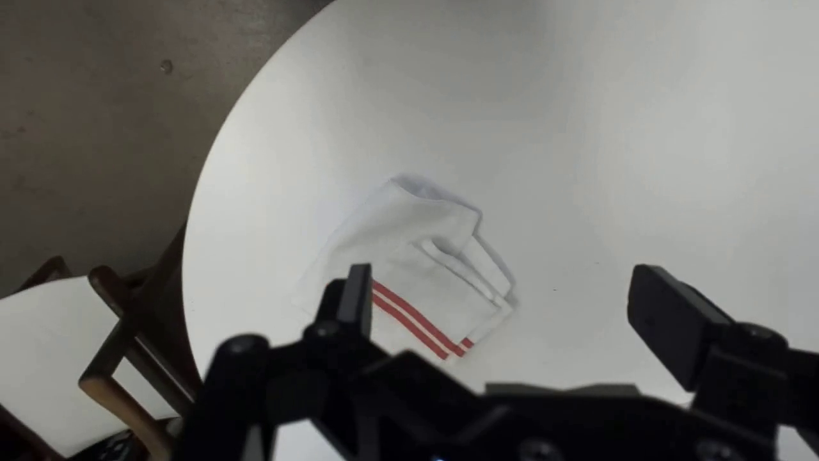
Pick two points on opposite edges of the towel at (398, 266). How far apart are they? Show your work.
Actual span ≈ 22.1 cm
Opposite edges: (337, 229), (496, 325)
Apparent span = √((496 - 337)² + (325 - 229)²) = 186 px
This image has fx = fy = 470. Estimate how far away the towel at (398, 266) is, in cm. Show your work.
Distance = focal length · actual span / apparent span = 470 · 22.1 / 186 = 55.8 cm
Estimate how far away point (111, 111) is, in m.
1.343
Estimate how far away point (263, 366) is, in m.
0.100
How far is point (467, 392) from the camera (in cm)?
8.8
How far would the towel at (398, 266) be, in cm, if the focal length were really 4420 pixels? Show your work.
Distance = focal length · actual span / apparent span = 4420 · 22.1 / 186 = 525.2 cm
